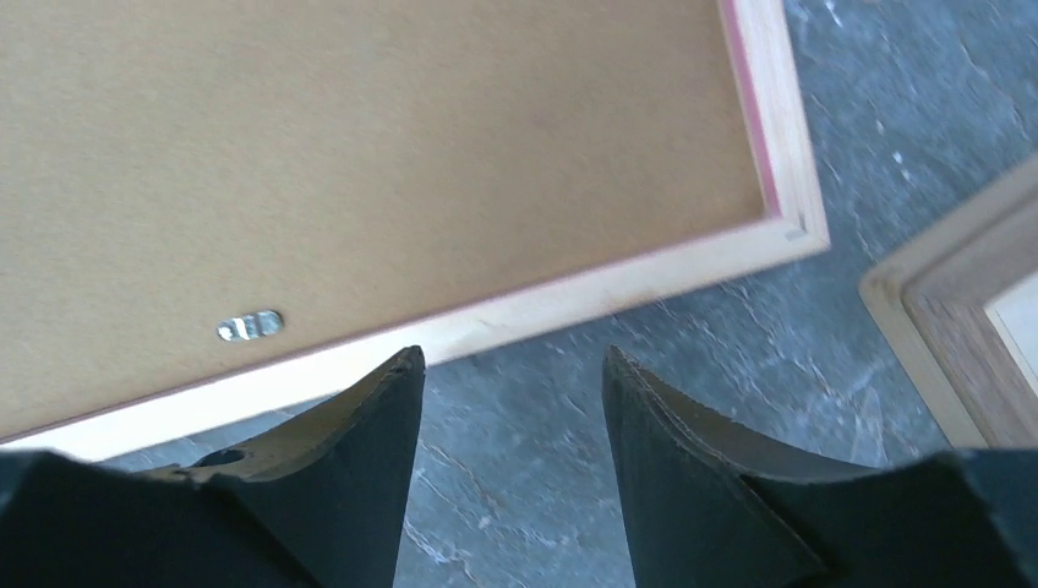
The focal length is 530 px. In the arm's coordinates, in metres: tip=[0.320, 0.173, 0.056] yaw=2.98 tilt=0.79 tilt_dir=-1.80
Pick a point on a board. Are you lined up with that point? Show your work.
Board: pixel (444, 177)
Spot straight below the gripper: (506, 333)
Error right in the picture ≈ -0.021 m
Error up in the picture ≈ 0.054 m
Picture right, in the arm's axes = (cos(yaw), sin(yaw)) = (cos(2.98), sin(2.98)) = (-0.987, 0.161)
Picture up, in the arm's axes = (-sin(yaw), cos(yaw)) = (-0.161, -0.987)
Move = error right * picture right + error up * picture up = -0.021 * (-0.987, 0.161) + 0.054 * (-0.161, -0.987) = (0.012, -0.057) m
New position = tip + move = (0.320, 0.173) + (0.012, -0.057) = (0.332, 0.116) m
Distance to move = sqrt(0.012^2 + (-0.057)^2) = 0.058 m
Lined up (within 0.02 m)? 0.058 >= 0.02, so no
